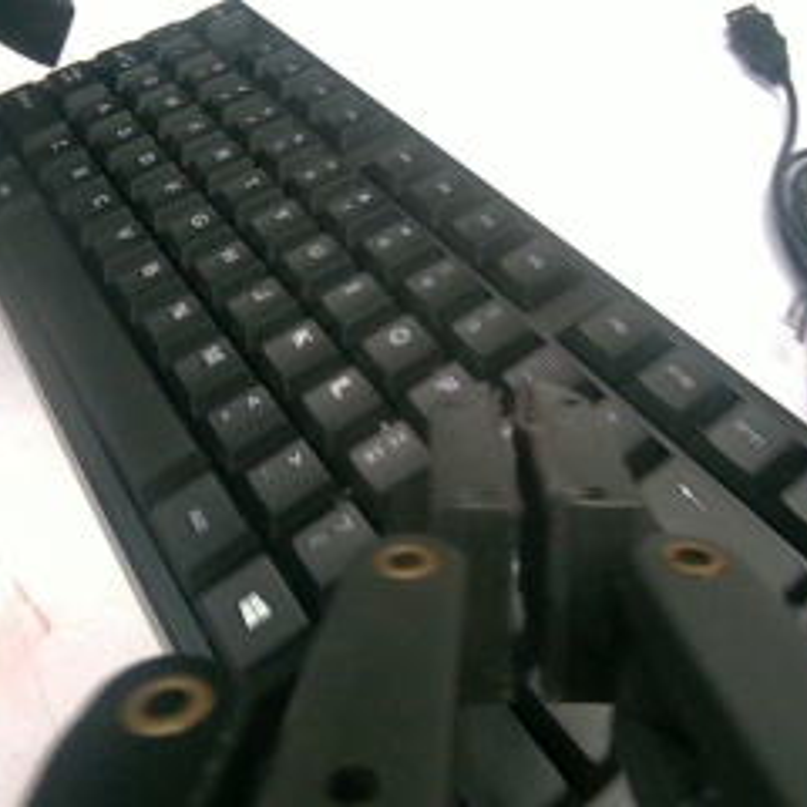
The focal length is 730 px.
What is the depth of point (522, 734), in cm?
10.8
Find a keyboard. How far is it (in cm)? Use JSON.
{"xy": [270, 277], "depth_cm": 18.6}
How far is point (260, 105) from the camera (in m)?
0.235
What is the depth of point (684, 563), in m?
0.071
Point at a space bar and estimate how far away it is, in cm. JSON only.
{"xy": [149, 445], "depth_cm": 15.9}
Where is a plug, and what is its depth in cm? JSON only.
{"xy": [754, 42], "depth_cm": 26.9}
